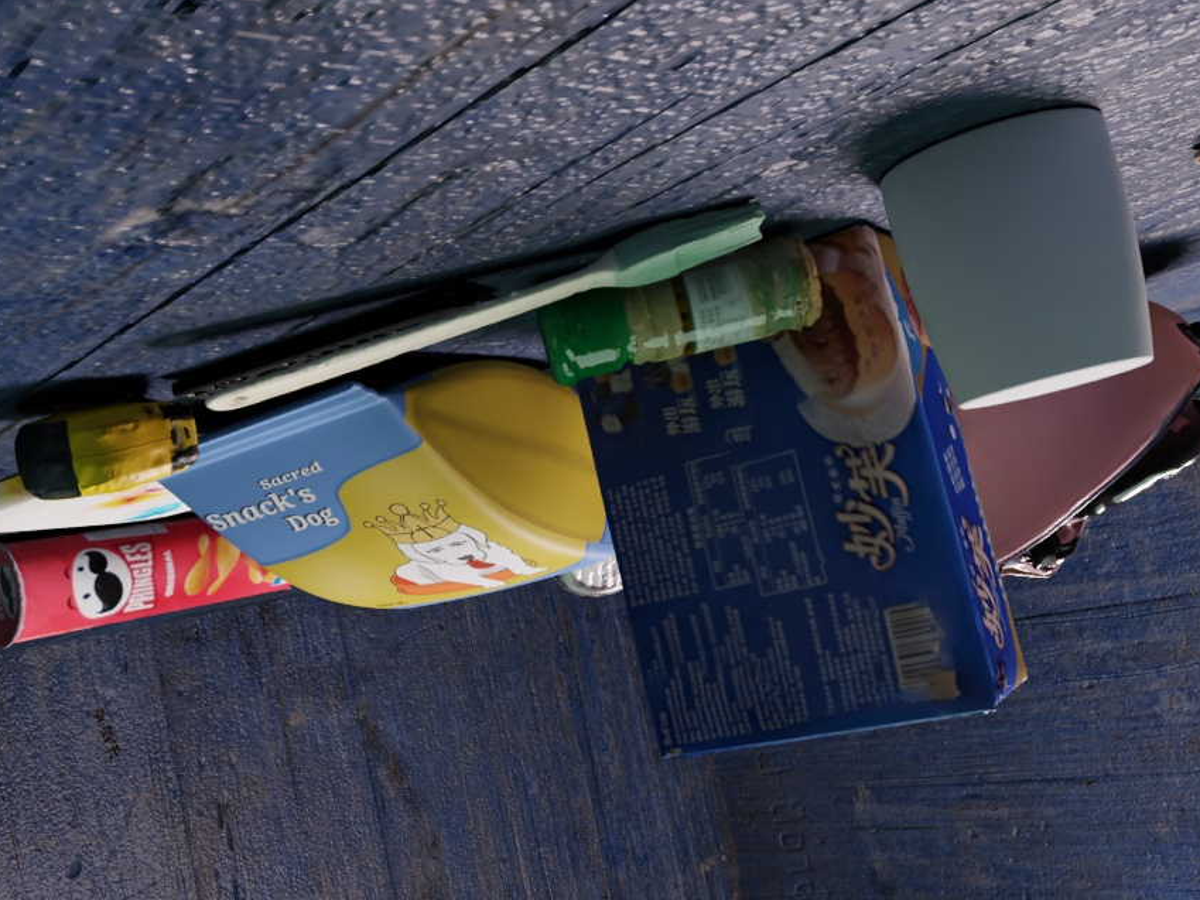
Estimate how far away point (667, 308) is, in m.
0.50
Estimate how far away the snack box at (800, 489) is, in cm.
58.3
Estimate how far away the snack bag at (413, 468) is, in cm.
65.9
